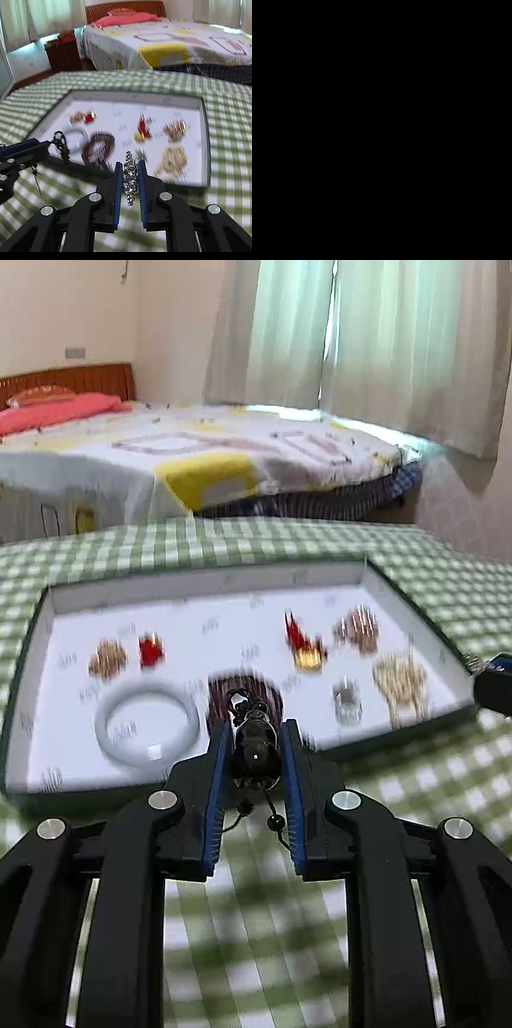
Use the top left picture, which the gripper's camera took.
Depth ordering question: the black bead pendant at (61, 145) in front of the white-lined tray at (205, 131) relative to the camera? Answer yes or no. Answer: Yes
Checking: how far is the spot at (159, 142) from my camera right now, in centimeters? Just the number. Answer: 27.0
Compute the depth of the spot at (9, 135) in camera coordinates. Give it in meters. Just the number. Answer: 0.345
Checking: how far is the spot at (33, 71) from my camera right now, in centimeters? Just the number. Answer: 220.1
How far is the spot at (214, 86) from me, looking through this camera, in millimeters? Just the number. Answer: 450
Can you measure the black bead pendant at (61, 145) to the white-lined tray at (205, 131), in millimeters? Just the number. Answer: 222
